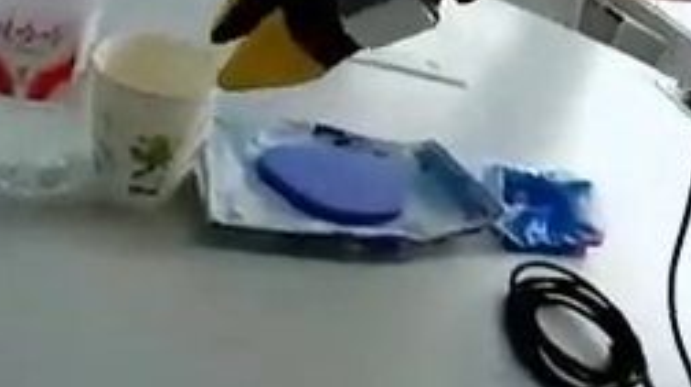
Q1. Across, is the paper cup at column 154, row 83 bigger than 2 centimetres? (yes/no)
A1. Yes.

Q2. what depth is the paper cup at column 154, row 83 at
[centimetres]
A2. 27.9 centimetres.

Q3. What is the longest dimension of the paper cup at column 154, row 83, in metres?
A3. 0.088 metres.

